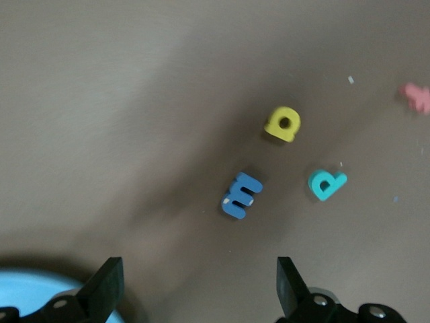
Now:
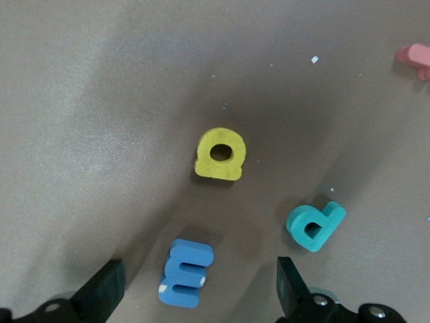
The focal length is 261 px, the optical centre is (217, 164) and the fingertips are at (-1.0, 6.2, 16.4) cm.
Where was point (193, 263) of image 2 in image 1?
[249, 189]
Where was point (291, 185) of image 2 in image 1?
[317, 154]
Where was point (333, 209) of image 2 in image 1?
[340, 175]
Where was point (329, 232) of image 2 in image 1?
[334, 189]
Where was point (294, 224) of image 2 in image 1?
[314, 180]
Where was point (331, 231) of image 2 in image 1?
[335, 189]
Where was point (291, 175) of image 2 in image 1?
[320, 148]
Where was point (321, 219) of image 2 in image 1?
[331, 179]
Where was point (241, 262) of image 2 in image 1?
[276, 196]
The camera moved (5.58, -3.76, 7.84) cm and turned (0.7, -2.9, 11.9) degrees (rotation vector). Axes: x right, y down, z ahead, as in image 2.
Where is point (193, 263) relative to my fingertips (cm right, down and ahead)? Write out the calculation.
Same point in image 1: (249, 189)
Lens distortion: small
With the camera's turn undone = (249, 189) rotated by (-0.7, 2.9, -11.9) degrees = (267, 184)
Shift in y = 184 − 263 = -79 px
Pixels from centre = 184 − 164 = 20 px
Depth = (focal length × move down − pixels from centre × move ahead) / shift = (261 × (-3.76) − 20 × 7.84) / (-79) = (-981.36 − 156.8) / (-79) = -1138.16 / (-79) = 14.4 cm
Right of the camera = (x − centre x) × depth / focal length = (193 − 217) × 14.4 / 261 = -1.3 cm
Down from the camera = (y − centre y) × depth / focal length = (263 − 164) × 14.4 / 261 = 5.5 cm
Offset = (right, down, depth) − fingertips = (-1.3, 5.5, 14.4) − (-1.0, 6.2, 16.4) = (-0.3, -0.7, -2.0) cm
Between the fingers? yes
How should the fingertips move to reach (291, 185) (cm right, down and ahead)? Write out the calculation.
Same point in image 1: (317, 154)
Lens distortion: small
With the camera's turn undone = (317, 154) rotated by (-0.7, 2.9, -11.9) degrees = (328, 135)
Shift in y = 135 − 185 = -50 px
Pixels from centre = 135 − 164 = -29 px
Depth = (focal length × move down − pixels from centre × move ahead) / shift = (261 × (-3.76) − (-29) × 7.84) / (-50) = (-981.36 − (-227.36)) / (-50) = -754 / (-50) = 15.1 cm
Right of the camera = (x − centre x) × depth / focal length = (291 − 217) × 15.1 / 261 = 4.3 cm
Down from the camera = (y − centre y) × depth / focal length = (185 − 164) × 15.1 / 261 = 1.2 cm
Offset = (right, down, depth) − fingertips = (4.3, 1.2, 15.1) − (-1.0, 6.2, 16.4) = (5.3, -5.0, -1.3) cm
Between the fingers? no
